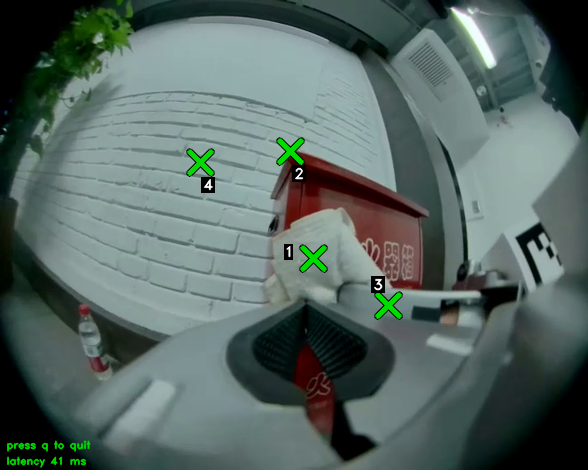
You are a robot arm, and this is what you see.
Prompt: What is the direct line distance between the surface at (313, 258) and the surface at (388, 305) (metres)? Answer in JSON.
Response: {"answer_m": 0.064}

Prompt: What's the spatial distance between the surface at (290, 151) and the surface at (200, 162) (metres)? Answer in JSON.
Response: {"answer_m": 0.352}

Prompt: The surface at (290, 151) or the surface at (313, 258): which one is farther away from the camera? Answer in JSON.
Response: {"answer": "surface at (290, 151)"}

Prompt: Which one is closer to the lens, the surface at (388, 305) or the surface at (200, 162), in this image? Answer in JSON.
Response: {"answer": "surface at (388, 305)"}

